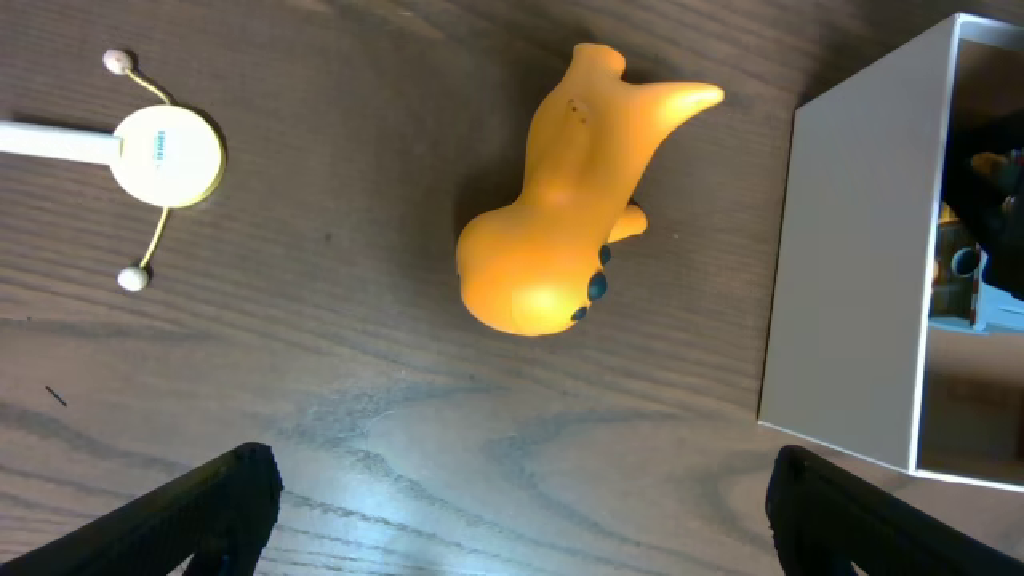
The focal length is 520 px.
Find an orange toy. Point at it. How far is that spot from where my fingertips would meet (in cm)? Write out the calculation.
Where the fingertips would meet: pixel (510, 472), depth: about 9.5 cm
Orange toy: pixel (532, 255), depth: about 21.9 cm
Ahead = object depth - fingertip depth = 21.9 - 9.5 = 12.4 cm
Right of the fingertips: about 0.8 cm
Down from the fingertips: about -4.8 cm
Distance = sqrt(ahead^2 + right^2 + down^2) = sqrt(12.4^2 + 0.8^2 + (-4.8)^2) = 13.3 cm
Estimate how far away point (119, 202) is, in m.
0.258
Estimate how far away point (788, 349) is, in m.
0.276
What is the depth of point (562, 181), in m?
0.222
